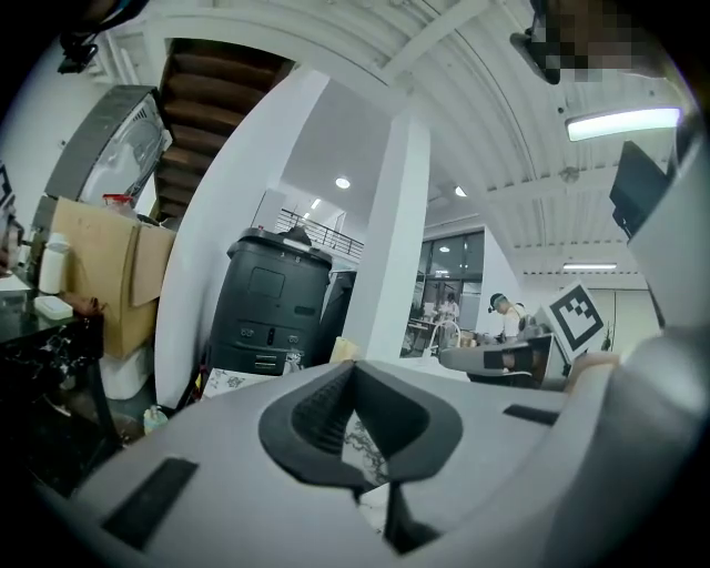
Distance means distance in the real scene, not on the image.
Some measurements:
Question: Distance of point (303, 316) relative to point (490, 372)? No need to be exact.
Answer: 0.81 metres

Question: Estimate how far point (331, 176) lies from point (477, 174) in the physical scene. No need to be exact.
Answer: 4.77 metres

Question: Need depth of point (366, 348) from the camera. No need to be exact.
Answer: 0.66 metres

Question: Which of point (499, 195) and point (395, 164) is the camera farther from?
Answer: point (499, 195)

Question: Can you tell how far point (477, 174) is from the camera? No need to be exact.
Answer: 1.46 metres

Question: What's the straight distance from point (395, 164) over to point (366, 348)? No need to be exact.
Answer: 1.00 metres

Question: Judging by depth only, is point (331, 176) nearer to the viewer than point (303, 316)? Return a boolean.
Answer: false

